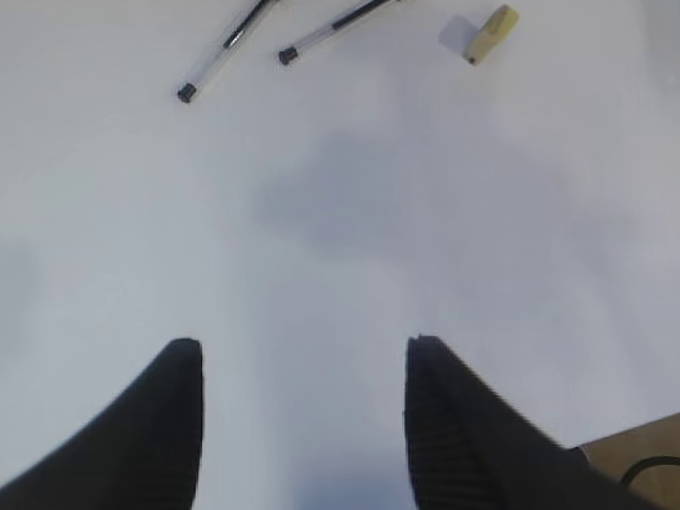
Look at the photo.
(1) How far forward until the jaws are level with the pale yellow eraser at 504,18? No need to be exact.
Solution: 27 centimetres
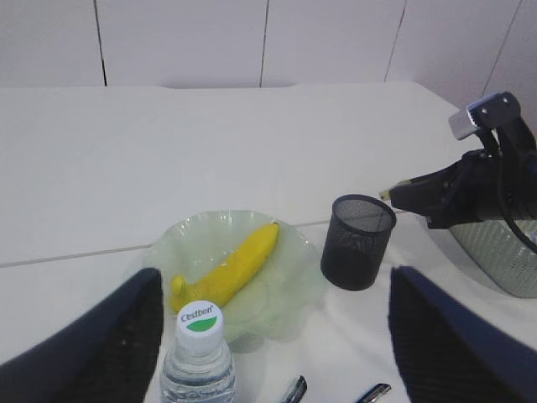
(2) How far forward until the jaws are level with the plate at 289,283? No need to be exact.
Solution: 36 centimetres
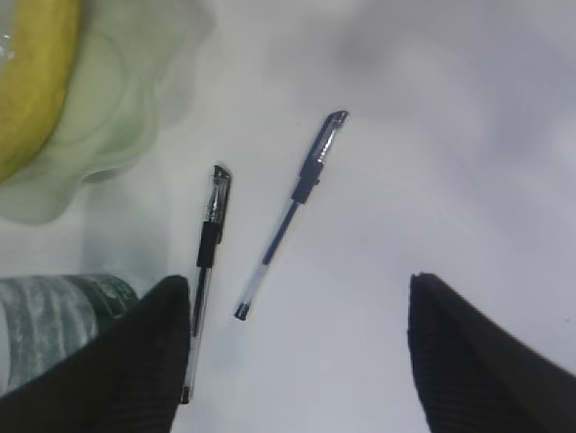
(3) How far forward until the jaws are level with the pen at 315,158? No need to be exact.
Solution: 20 centimetres
